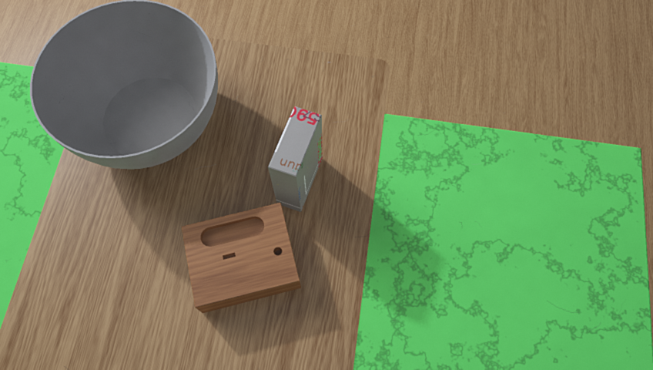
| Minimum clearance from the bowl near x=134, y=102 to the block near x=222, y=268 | 6.3 centimetres |
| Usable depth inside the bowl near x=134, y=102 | 8.4 centimetres |
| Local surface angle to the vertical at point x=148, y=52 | 32° |
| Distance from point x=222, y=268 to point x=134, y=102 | 22.2 centimetres |
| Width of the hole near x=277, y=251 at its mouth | 0.8 centimetres |
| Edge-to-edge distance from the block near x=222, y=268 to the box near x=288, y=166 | 0.7 centimetres |
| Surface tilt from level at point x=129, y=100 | 0° |
